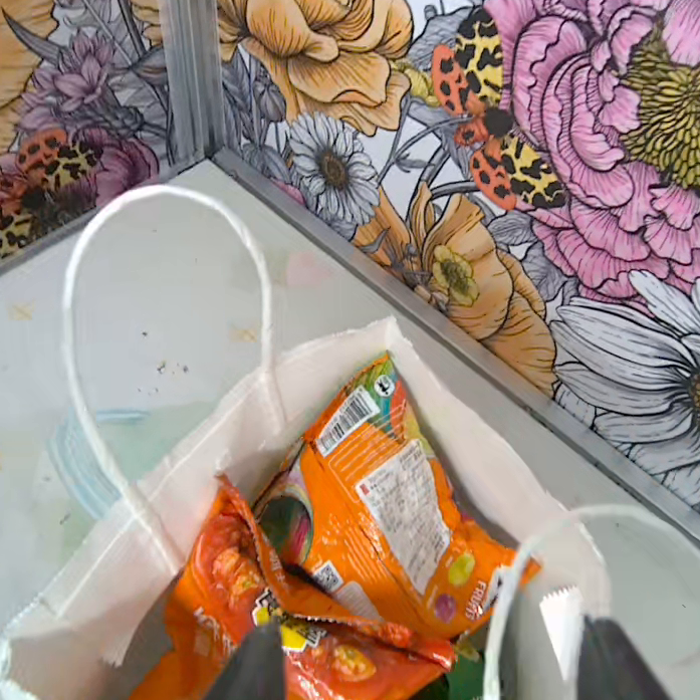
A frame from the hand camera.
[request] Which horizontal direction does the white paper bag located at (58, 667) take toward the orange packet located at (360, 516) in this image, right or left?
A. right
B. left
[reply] A
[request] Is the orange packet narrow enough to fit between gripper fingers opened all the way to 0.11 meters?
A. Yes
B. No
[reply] A
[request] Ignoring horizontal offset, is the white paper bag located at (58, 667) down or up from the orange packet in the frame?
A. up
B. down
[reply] B
